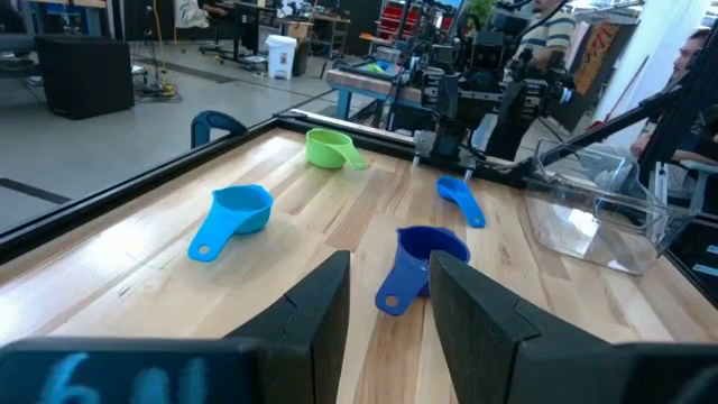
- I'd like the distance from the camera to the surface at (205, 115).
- 64.1cm
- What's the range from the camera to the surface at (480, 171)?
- 73.2cm
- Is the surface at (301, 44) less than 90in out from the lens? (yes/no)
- no
